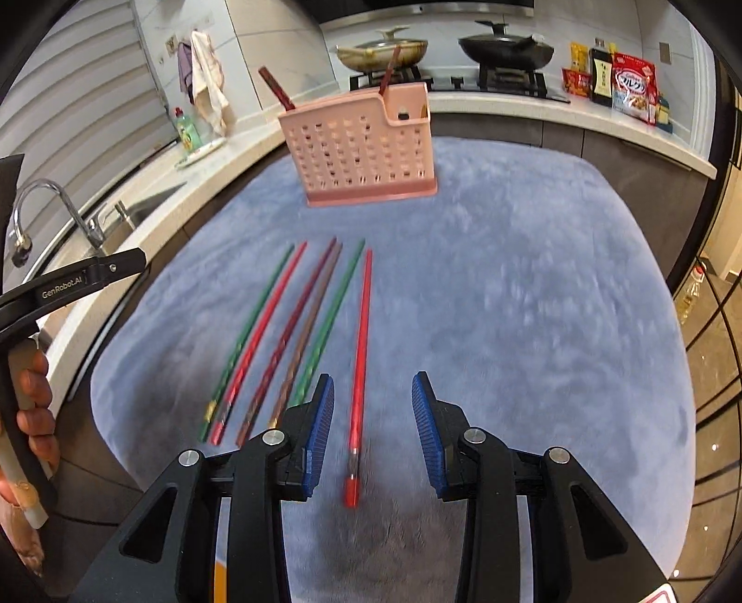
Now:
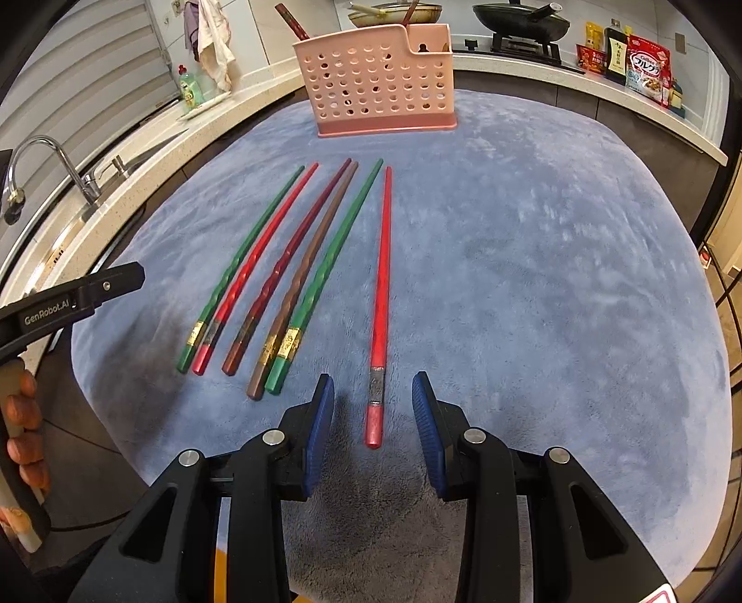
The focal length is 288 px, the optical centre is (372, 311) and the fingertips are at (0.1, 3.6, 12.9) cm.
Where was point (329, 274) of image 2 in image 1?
[316, 367]
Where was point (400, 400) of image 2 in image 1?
[372, 473]
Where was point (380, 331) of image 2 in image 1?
[357, 418]
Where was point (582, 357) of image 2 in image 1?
[526, 437]
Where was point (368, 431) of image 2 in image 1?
[346, 495]
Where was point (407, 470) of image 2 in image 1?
[375, 523]
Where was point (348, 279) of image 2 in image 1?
[332, 371]
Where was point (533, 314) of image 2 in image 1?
[484, 402]
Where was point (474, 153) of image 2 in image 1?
[450, 227]
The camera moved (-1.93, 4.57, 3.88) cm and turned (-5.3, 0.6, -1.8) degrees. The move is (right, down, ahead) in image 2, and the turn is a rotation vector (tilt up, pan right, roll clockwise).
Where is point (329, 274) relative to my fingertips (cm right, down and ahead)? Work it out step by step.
Same point in image 1: (316, 367)
Lens distortion: small
Without the rotation = (316, 367) rotated by (5.3, -0.6, 1.8) degrees = (312, 338)
Disparity in y = 338 - 274 = 64 px
Pixels from centre = 338 - 311 = 27 px
Depth = (focal length * move down - pixels from centre * move ahead) / disparity = (288 * 4.57 - 27 * 3.88) / 64 = (1316.16 - 104.76) / 64 = 1211.4 / 64 = 18.9 cm
Right of the camera = (x - centre x) * depth / focal length = (329 - 372) * 18.9 / 288 = -2.8 cm
Down from the camera = (y - centre y) * depth / focal length = (274 - 311) * 18.9 / 288 = -2.4 cm
Offset = (right, down, depth) - fingertips = (-2.8, -2.4, 18.9) - (0.1, 3.6, 12.9) = (-2.9, -6.0, 6.0) cm
If I closed now, would that point be between the fingertips? no
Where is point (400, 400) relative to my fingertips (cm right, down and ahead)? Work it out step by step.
Same point in image 1: (372, 473)
Lens distortion: too large to triangulate
Depth: about 13.6 cm
Right of the camera = (x - centre x) * depth / focal length = (400 - 372) * 13.6 / 288 = 1.3 cm
Down from the camera = (y - centre y) * depth / focal length = (400 - 311) * 13.6 / 288 = 4.2 cm
Offset = (right, down, depth) - fingertips = (1.3, 4.2, 13.6) - (0.1, 3.6, 12.9) = (1.2, 0.6, 0.7) cm
If I closed now, would that point be between the fingertips? yes
